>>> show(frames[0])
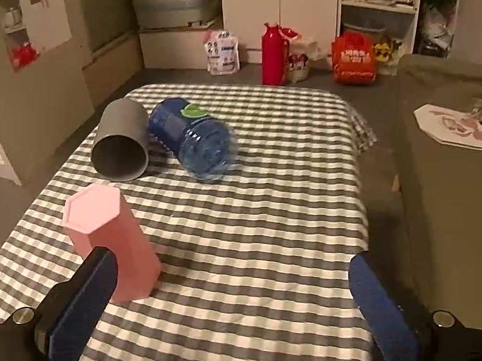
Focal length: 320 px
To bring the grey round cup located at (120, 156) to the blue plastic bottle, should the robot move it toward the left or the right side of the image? right
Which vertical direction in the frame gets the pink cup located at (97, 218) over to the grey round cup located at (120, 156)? up
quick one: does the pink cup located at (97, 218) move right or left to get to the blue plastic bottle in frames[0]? right
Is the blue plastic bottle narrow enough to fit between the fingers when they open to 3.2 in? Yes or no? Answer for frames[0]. yes
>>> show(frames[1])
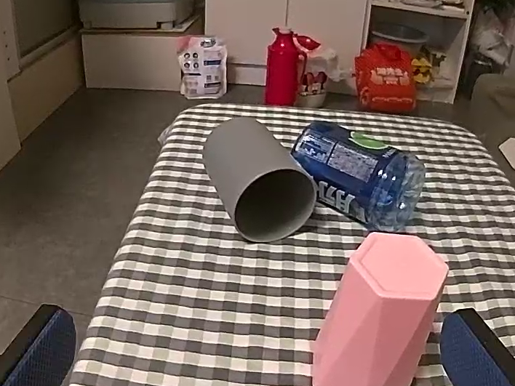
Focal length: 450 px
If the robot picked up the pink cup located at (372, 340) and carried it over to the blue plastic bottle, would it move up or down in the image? up
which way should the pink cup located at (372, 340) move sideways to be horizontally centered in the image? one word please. left
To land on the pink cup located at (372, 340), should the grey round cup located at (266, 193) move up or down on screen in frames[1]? down
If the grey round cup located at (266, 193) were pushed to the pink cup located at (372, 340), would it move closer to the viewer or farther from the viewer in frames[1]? closer
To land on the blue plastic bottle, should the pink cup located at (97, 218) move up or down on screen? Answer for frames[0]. up
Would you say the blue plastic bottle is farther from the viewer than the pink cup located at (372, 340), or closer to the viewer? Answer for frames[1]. farther
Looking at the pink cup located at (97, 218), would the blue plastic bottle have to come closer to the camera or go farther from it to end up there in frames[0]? closer
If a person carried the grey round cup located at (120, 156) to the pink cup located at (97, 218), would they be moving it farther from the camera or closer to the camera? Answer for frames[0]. closer
